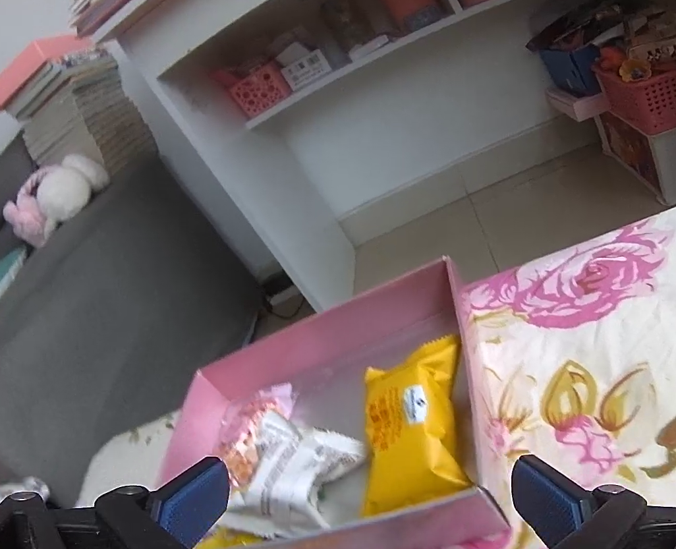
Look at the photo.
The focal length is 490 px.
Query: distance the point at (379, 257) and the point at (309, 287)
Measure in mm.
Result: ~332mm
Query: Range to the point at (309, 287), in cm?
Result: ~92.5cm
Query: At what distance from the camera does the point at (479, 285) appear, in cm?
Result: ~38.6cm
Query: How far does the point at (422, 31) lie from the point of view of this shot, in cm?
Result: ~85.7cm
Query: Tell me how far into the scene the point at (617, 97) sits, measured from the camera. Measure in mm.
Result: ~774mm
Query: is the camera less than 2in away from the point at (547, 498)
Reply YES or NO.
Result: NO
